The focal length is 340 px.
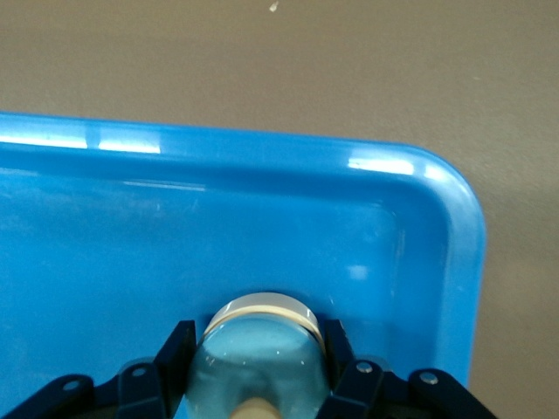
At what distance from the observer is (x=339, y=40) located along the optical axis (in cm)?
15.4

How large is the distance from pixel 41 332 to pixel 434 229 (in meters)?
0.190

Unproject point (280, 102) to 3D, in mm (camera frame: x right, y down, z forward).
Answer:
(0, -50, 157)

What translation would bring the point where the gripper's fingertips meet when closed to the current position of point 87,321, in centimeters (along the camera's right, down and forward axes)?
(-8.4, -0.5, 0.1)

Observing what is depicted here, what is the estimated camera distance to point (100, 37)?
158 mm

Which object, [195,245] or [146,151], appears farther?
[195,245]

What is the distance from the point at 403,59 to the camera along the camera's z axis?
0.503ft

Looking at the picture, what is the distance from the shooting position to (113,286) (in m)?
0.163

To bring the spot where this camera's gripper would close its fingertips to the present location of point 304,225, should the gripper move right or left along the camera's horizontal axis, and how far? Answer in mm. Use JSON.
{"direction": "right", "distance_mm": 21}

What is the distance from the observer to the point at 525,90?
0.152 meters

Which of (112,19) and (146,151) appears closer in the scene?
(146,151)

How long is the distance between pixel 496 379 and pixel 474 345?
0.79 inches

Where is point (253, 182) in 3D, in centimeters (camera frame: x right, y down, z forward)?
(-1.2, -1.2, 14.7)

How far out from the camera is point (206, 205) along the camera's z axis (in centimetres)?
15.8

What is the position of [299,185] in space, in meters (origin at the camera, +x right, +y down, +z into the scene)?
(0.007, -0.011, 0.144)

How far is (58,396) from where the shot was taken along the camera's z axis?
0.098m

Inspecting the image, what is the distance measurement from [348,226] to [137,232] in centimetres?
9.9

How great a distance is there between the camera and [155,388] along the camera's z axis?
10.0 centimetres

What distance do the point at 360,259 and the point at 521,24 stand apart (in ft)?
0.420

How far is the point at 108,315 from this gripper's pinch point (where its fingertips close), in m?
0.074

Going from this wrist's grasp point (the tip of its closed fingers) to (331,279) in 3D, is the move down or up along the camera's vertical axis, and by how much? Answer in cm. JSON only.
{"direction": "up", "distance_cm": 2.8}

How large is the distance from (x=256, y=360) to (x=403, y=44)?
0.149m

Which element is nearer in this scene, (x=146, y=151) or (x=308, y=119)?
(x=146, y=151)

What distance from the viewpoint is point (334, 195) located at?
0.495 feet

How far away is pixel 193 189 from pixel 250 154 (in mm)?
44
